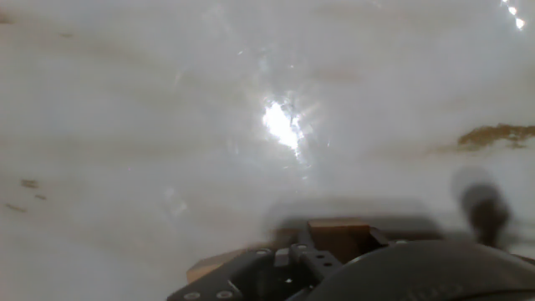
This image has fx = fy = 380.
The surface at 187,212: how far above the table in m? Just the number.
0.000
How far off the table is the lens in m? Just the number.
0.227
